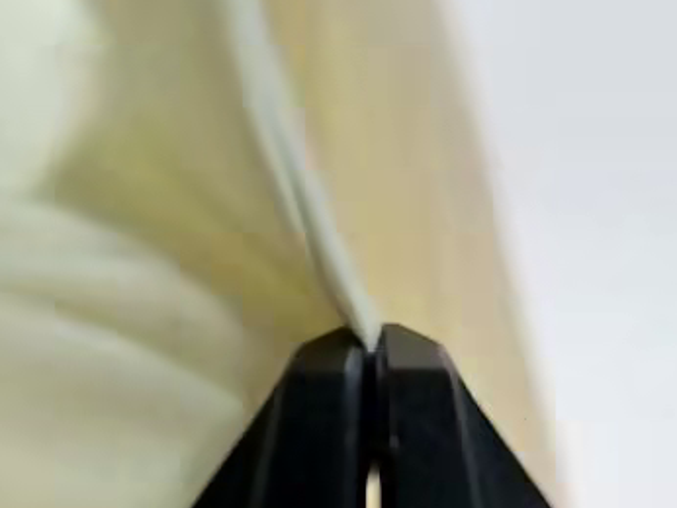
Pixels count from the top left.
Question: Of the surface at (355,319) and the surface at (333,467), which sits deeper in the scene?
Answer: The surface at (355,319)

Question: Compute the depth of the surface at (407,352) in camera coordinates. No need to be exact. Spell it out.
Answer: Eight centimetres

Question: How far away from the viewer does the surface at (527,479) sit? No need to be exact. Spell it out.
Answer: Six centimetres

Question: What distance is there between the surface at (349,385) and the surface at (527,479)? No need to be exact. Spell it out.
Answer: Two centimetres

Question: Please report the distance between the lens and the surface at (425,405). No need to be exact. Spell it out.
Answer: Seven centimetres

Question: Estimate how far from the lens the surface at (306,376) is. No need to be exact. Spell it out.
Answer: Seven centimetres

